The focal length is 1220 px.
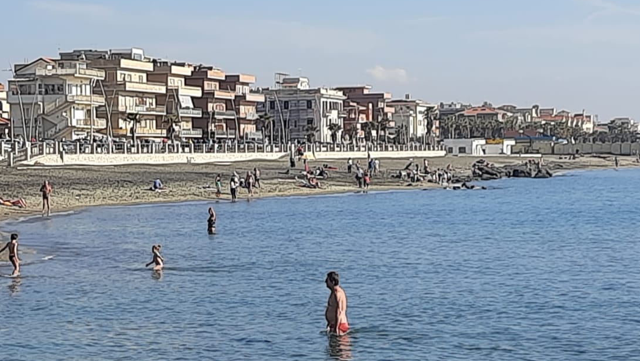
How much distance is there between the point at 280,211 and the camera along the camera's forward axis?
60.9 meters

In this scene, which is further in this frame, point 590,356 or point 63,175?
point 63,175

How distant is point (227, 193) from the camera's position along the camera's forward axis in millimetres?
71813

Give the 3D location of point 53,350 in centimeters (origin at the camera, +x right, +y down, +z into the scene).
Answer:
(-442, 281, 2000)

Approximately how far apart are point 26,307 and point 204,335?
4.84 m

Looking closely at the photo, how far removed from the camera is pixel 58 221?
48322 millimetres

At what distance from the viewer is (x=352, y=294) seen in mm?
28545

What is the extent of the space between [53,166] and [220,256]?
37629mm

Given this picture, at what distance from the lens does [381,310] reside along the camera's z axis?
25.9m

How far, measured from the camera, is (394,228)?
51.3 metres

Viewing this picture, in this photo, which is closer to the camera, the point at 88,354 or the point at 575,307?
the point at 88,354

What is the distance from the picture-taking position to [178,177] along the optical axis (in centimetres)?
7833

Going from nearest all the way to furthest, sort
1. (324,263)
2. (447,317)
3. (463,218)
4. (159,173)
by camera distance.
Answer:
(447,317)
(324,263)
(463,218)
(159,173)

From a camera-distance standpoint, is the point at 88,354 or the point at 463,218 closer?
the point at 88,354

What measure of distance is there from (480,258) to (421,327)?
15.8 metres

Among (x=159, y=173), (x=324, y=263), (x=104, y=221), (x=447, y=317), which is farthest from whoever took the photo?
(x=159, y=173)

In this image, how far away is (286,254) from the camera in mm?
38393

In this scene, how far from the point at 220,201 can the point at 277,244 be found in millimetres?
25720

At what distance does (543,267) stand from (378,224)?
18.0 metres

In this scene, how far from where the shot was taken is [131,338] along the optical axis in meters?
21.4

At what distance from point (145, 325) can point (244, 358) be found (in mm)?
3862

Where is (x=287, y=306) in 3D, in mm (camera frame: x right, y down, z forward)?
(-700, 2698, 26117)

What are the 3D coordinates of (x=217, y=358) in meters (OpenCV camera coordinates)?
(-1.65, 2.87, 19.53)
